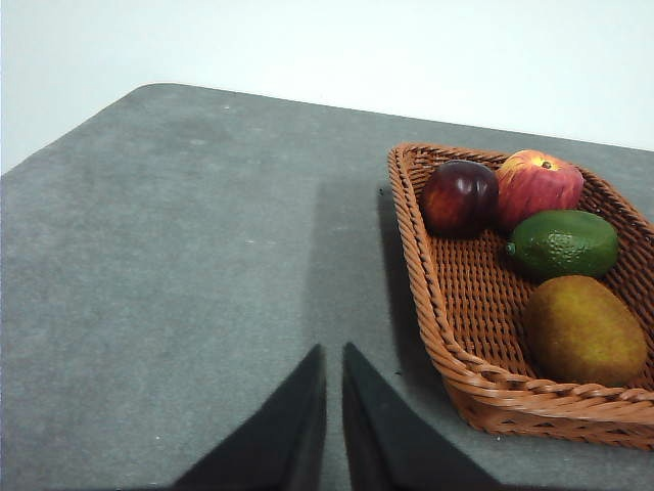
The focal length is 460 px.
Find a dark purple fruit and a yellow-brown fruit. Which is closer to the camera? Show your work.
Dark purple fruit: pixel (460, 197), depth ≈ 36.6 cm
Yellow-brown fruit: pixel (585, 329), depth ≈ 25.1 cm
Depths: 25.1 < 36.6
Answer: yellow-brown fruit
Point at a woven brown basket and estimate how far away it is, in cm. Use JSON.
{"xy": [439, 339], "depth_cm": 21.3}
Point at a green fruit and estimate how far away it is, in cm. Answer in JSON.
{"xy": [564, 242], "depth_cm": 32.8}
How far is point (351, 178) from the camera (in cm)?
49.1
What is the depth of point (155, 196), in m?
0.404
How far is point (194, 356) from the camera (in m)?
0.261
